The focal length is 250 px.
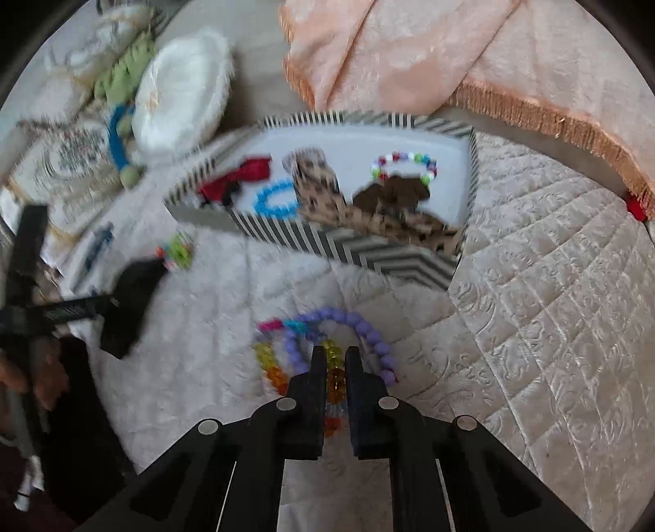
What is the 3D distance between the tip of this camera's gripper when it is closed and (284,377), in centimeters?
3.4

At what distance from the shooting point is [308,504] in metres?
0.098

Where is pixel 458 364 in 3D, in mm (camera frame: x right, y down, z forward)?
(75, 43, 130)

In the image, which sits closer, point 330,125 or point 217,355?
point 217,355

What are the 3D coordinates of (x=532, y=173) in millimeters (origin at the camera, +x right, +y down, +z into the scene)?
(251, -145, 212)

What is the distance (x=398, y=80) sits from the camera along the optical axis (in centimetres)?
27.1

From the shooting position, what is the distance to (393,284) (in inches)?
6.66

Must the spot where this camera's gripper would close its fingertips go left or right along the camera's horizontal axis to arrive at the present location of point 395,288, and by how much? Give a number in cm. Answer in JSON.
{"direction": "right", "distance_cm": 4.4}

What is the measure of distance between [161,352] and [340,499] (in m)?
0.172

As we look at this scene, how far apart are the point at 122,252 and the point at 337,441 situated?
38.7 cm

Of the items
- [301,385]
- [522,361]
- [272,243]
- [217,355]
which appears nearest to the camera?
[301,385]

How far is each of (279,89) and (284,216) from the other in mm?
427

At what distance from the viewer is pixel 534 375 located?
0.111 m

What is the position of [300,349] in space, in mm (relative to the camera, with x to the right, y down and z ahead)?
(-18, 36, 151)

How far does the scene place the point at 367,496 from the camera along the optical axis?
97 mm

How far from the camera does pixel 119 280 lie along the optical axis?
7.13 inches

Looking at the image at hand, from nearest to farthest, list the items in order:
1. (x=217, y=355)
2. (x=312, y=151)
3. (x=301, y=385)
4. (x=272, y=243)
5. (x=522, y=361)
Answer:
(x=301, y=385) → (x=522, y=361) → (x=217, y=355) → (x=272, y=243) → (x=312, y=151)

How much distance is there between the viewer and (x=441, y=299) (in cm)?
15.6

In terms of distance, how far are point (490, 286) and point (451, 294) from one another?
0.032 meters

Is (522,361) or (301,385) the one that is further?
(522,361)

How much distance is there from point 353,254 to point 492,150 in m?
0.272

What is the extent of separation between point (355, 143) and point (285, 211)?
0.153m

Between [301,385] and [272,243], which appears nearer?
[301,385]

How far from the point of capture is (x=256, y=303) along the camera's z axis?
18.2 cm

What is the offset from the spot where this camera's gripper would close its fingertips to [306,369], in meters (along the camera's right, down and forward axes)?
(-0.014, 0.009, 0.011)

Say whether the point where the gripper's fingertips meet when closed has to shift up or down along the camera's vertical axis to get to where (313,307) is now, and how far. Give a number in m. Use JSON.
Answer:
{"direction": "up", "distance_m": 0.025}

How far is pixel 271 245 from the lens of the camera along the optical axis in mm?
214
